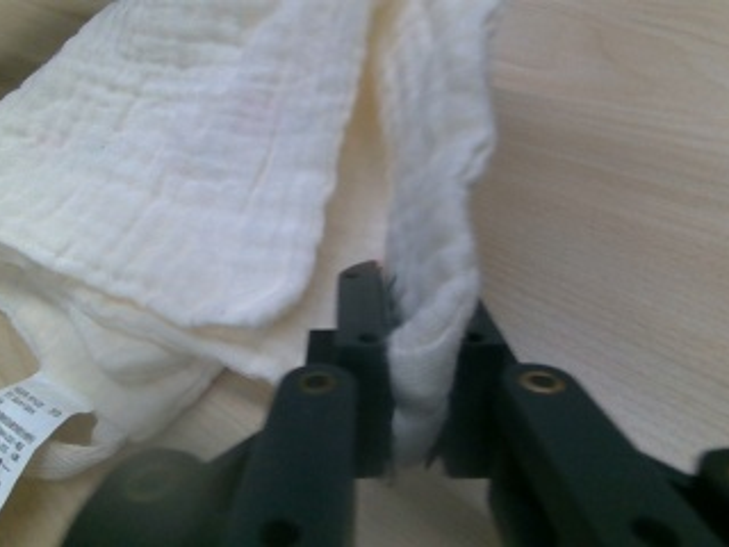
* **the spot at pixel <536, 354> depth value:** 0.111 m.
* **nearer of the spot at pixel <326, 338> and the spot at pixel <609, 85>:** The spot at pixel <326, 338>.
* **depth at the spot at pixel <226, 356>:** 0.100 m.
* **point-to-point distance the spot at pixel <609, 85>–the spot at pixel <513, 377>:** 0.115 m.
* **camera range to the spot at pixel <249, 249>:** 0.114 m.
